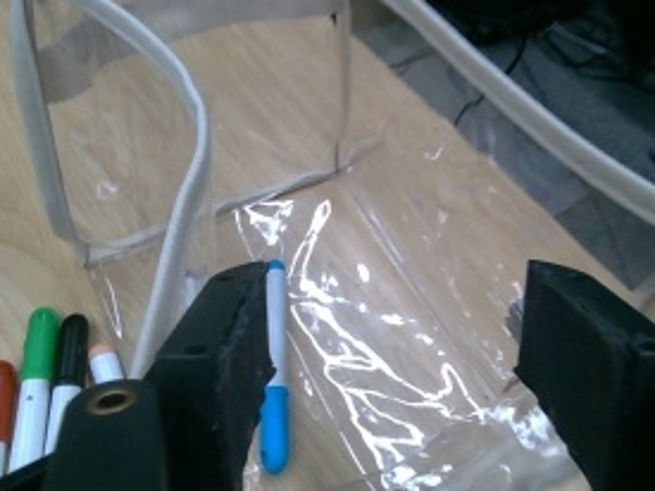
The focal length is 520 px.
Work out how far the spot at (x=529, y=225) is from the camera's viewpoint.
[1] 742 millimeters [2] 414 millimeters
2

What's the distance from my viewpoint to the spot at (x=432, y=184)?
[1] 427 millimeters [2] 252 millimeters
1

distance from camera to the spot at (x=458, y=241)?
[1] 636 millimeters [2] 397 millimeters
2

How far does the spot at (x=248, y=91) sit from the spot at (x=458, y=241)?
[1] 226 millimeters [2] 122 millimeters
1

